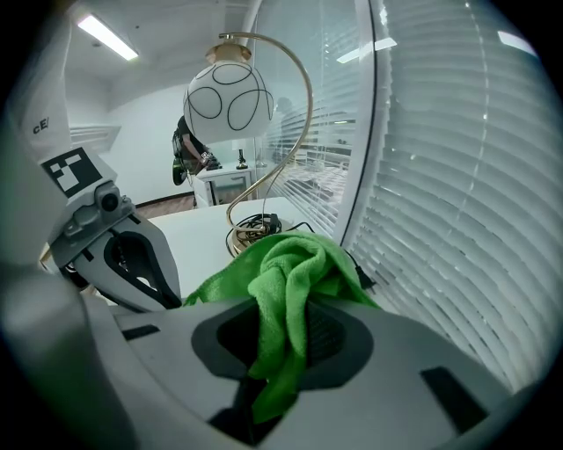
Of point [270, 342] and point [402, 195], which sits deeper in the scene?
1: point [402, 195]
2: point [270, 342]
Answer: 1
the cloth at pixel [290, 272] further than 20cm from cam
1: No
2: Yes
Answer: 1
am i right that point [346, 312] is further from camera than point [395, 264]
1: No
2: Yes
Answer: 1
